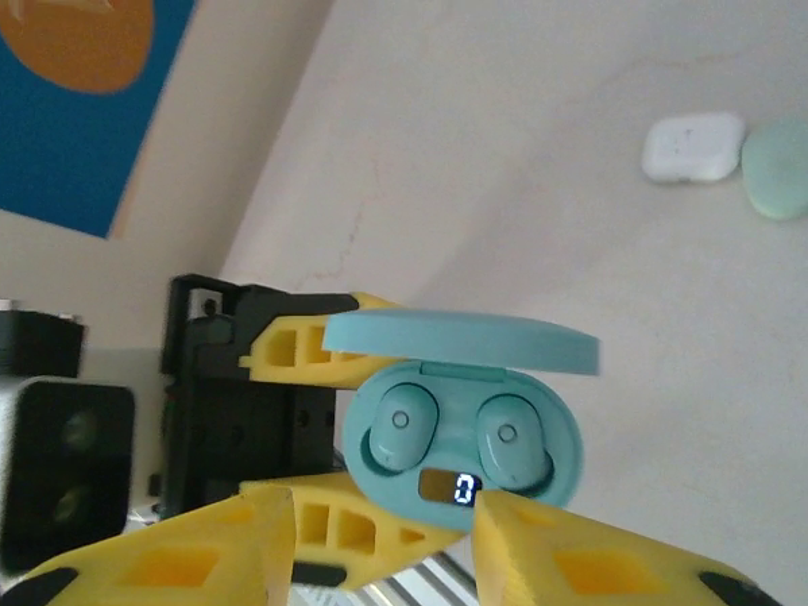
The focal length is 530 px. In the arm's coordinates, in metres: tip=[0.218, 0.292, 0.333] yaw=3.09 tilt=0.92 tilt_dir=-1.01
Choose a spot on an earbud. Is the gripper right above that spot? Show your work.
Earbud: at (408, 410)
Going straight down, the gripper lands at: (684, 472)
Error right in the image ≈ -0.013 m
Error up in the image ≈ 0.020 m
Image right, in the arm's axes = (cos(yaw), sin(yaw)) = (cos(3.09), sin(3.09)) = (-0.999, 0.052)
Image up, in the arm's axes = (-sin(yaw), cos(yaw)) = (-0.052, -0.999)
Move = error right × image right + error up × image up = -0.013 × (-0.999, 0.052) + 0.020 × (-0.052, -0.999) = (0.012, -0.021) m
New position = tip + move = (0.218, 0.292) + (0.012, -0.021) = (0.230, 0.271) m
Distance to move = √(0.012² + (-0.021)²) = 0.024 m
Lined up (within 0.02 m)? 0.024 ≥ 0.02, so no
